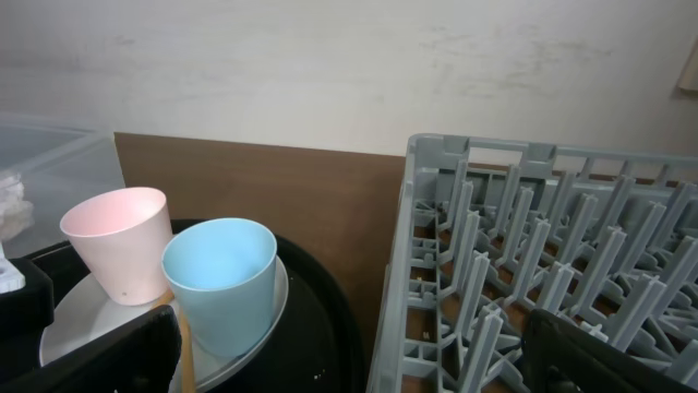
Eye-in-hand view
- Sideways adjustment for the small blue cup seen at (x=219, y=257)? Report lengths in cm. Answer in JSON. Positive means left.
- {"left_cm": 10.0}
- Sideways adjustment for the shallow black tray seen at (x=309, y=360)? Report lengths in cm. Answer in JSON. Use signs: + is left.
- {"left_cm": 2.9}
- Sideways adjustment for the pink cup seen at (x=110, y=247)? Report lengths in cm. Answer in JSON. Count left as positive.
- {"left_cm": 17.8}
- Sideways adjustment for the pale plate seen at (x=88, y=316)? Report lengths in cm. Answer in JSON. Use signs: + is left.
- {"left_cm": 21.6}
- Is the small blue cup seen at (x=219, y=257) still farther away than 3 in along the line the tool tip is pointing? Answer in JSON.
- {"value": true}
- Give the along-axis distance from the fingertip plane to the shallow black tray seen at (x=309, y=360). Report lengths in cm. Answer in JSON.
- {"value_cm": 12.0}
